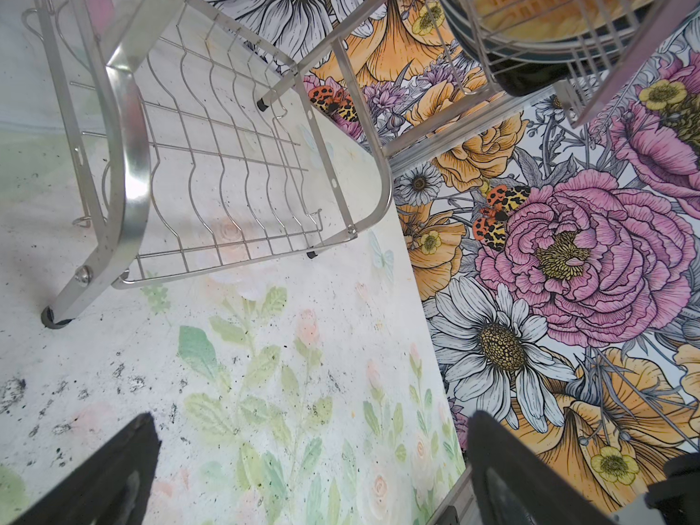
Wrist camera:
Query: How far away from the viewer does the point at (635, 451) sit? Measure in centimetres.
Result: 65.1 cm
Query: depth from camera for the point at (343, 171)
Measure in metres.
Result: 0.658 m
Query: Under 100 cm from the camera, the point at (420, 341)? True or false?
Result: true
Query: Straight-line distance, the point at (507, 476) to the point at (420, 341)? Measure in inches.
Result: 25.6 in
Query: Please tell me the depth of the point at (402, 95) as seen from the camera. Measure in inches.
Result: 28.8 in
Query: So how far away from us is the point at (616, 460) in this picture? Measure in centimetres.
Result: 66.2 cm
